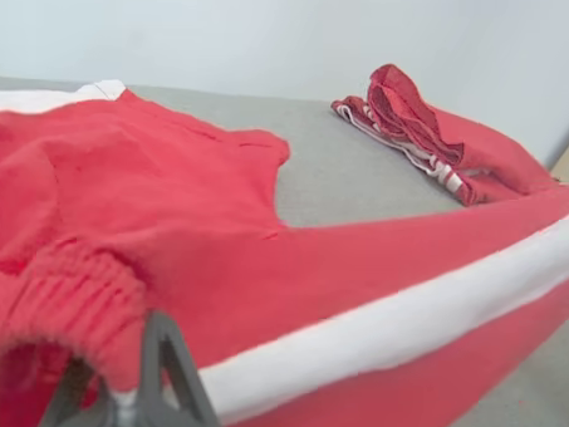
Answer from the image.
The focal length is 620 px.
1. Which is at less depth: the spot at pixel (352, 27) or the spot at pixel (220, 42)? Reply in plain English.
Looking at the spot at pixel (352, 27) and the spot at pixel (220, 42), what sits nearer the lens is the spot at pixel (220, 42).
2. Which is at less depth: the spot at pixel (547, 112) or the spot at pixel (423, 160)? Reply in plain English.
Looking at the spot at pixel (547, 112) and the spot at pixel (423, 160), what sits nearer the lens is the spot at pixel (423, 160).
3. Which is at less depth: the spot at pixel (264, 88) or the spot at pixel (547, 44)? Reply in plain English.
Looking at the spot at pixel (264, 88) and the spot at pixel (547, 44), what sits nearer the lens is the spot at pixel (264, 88).
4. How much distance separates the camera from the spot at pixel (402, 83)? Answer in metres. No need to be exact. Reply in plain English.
Looking through the camera, the spot at pixel (402, 83) is about 0.62 m away.
